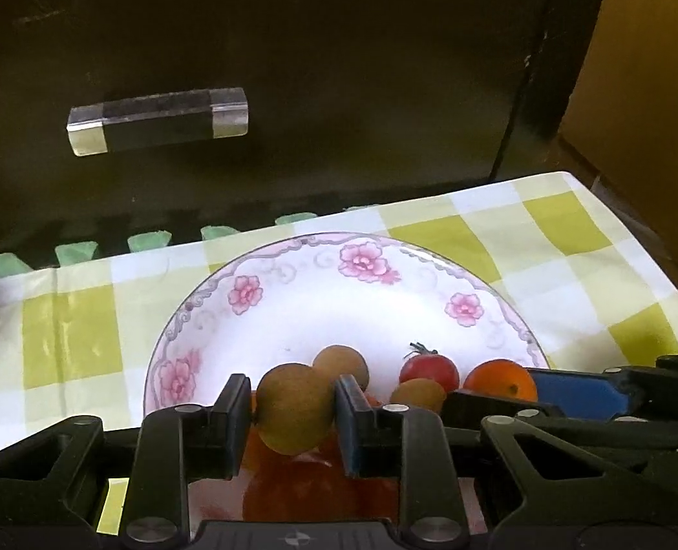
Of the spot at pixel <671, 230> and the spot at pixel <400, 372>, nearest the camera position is the spot at pixel <400, 372>.
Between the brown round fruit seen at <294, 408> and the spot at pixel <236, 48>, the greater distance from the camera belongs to the spot at pixel <236, 48>.
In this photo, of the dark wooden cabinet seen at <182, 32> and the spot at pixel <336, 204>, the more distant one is the spot at pixel <336, 204>.
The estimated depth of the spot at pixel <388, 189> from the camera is 30.9 cm.
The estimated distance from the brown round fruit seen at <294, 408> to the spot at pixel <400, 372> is 8.8 cm.
